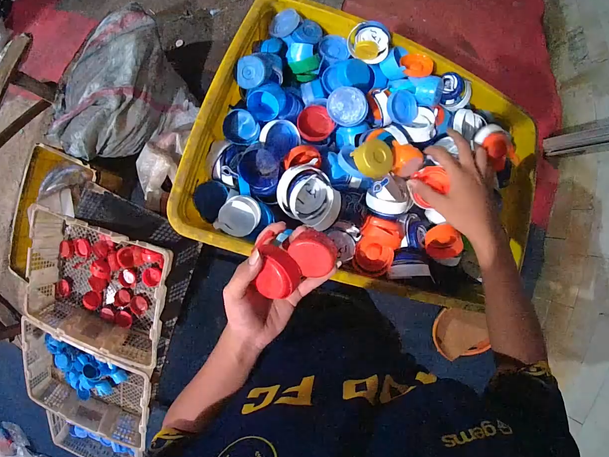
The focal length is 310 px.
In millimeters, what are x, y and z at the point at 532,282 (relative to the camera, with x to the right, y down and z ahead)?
(1512, 380, 1597)

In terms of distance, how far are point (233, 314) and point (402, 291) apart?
259mm

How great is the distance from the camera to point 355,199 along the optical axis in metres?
0.459

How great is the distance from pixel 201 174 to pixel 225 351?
0.848 ft

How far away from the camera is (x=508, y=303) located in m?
0.341

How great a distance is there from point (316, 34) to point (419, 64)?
0.615ft

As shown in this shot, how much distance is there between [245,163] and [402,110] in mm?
273

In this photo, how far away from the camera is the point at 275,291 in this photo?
337 millimetres

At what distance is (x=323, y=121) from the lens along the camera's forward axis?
464mm

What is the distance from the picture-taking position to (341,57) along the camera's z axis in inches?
19.08

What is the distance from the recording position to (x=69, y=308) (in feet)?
2.578

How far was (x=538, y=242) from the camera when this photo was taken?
1638 millimetres

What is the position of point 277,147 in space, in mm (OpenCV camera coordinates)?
(-42, -123, 454)

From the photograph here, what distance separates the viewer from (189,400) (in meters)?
0.357

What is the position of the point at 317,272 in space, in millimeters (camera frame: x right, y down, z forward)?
(14, 49, 338)

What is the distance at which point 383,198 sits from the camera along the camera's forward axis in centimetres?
42.1
